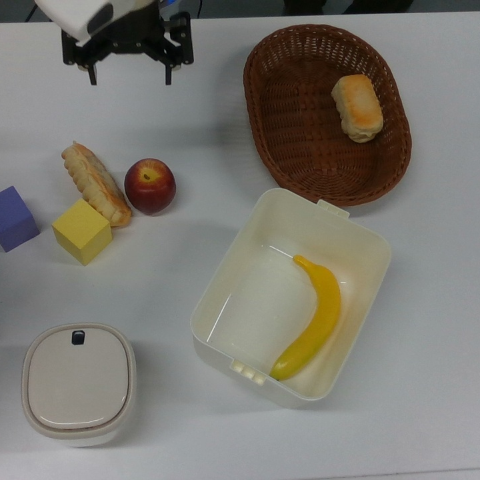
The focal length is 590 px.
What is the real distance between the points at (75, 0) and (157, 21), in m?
0.119
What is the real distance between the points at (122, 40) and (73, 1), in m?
0.089
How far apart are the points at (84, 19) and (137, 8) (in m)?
0.074
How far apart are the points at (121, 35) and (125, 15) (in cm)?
3.1
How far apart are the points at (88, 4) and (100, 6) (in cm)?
1.1
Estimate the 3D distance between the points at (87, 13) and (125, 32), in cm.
7.9
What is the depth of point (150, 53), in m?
0.677
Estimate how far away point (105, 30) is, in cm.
61.4
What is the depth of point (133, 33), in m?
0.615
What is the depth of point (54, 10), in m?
0.546
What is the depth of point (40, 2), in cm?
55.2
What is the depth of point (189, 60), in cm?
69.9
